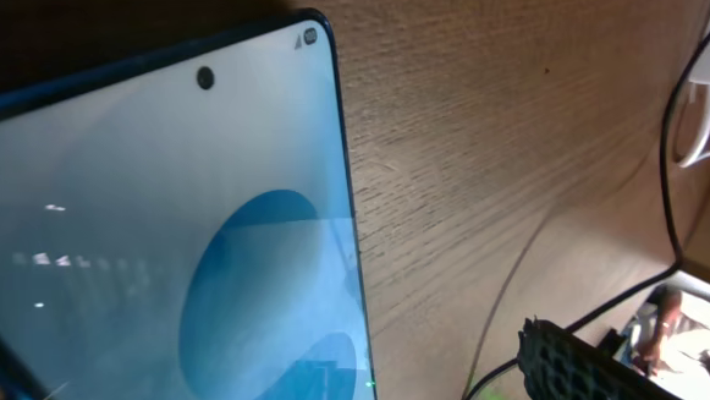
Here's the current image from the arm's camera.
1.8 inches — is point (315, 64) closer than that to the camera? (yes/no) no
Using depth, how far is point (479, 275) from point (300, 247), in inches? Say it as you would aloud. five inches
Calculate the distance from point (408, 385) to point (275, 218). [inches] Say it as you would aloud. five inches
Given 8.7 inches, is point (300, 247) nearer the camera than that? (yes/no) yes
